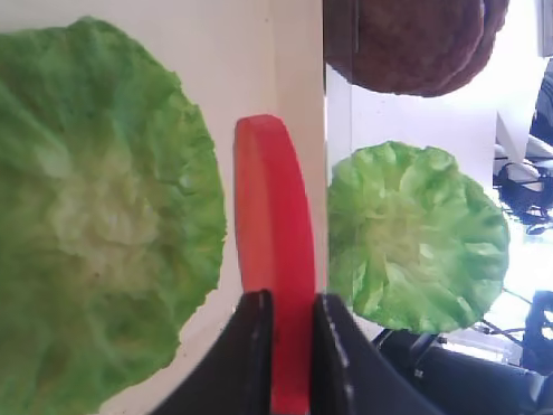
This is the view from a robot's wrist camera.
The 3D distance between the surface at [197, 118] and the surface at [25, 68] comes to 0.07 metres.
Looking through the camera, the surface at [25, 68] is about 0.15 metres away.
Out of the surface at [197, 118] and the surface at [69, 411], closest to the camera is the surface at [69, 411].
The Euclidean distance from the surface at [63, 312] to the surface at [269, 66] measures 0.16 metres.
